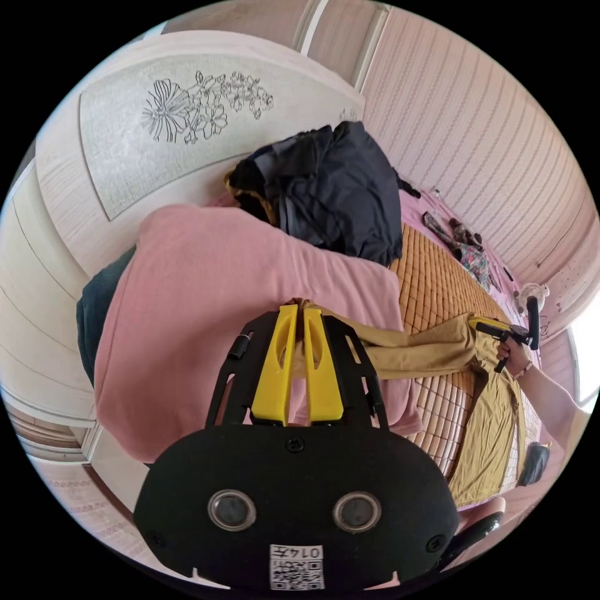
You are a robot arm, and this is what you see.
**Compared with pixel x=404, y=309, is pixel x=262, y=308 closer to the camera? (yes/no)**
Yes

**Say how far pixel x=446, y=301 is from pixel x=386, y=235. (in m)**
Roughly 0.310 m in a straight line.

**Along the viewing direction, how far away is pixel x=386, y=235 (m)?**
Pixel x=386, y=235 sits about 0.439 m away.

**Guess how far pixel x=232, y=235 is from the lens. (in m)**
Close to 0.203 m.

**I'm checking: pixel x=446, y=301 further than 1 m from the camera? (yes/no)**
No

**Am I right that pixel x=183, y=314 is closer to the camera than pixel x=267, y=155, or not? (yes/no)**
Yes

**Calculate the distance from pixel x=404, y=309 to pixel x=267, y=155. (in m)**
Somewhere around 0.468 m.

